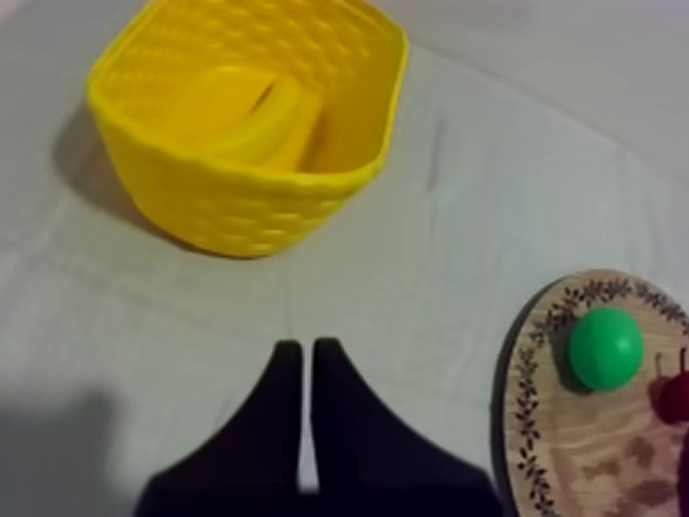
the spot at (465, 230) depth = 46.7 cm.
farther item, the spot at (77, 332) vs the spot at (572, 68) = The spot at (572, 68).
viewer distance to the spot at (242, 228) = 33.5 cm.
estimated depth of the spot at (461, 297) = 42.9 cm.
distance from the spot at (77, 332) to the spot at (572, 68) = 58.3 cm.
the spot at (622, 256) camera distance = 51.9 cm.
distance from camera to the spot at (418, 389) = 37.7 cm.
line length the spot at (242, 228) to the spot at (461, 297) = 19.3 cm.
